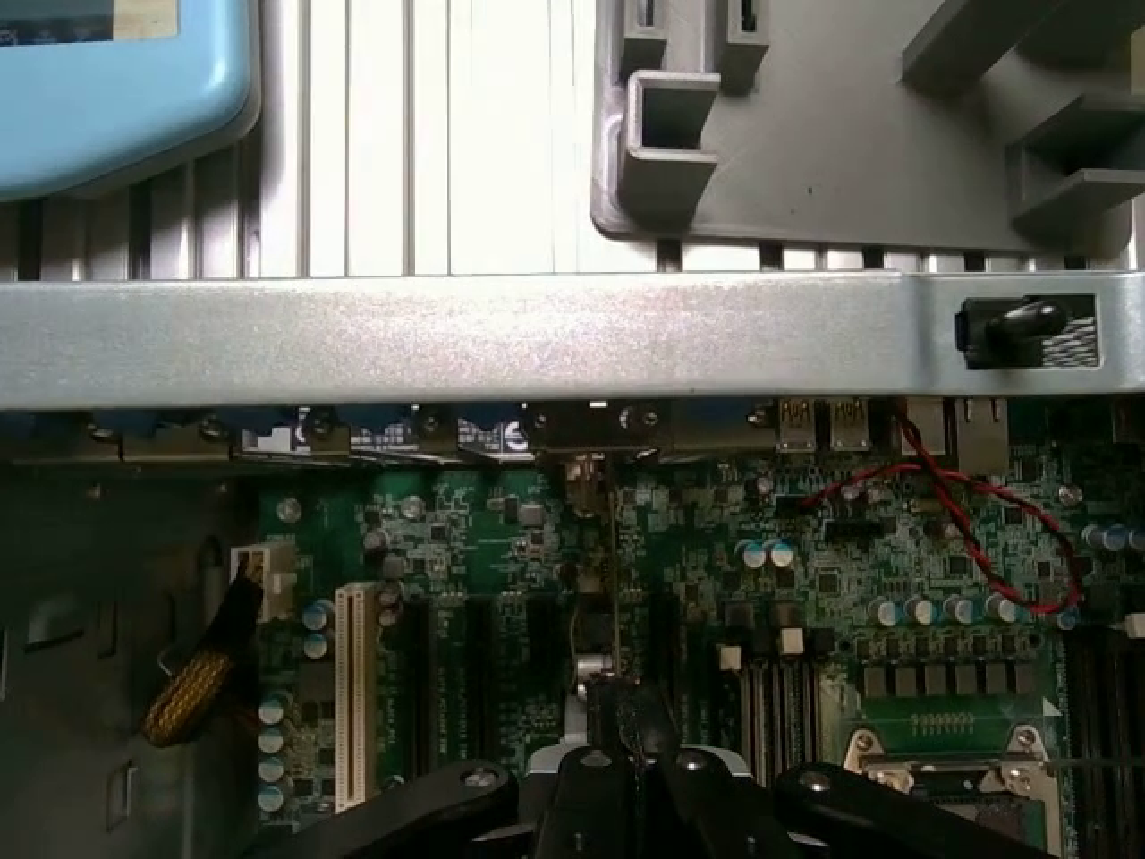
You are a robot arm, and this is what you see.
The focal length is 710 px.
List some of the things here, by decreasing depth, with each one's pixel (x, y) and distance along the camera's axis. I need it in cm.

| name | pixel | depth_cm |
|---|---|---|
| green motherboard | [856, 629] | 24.0 |
| light blue device | [101, 95] | 22.2 |

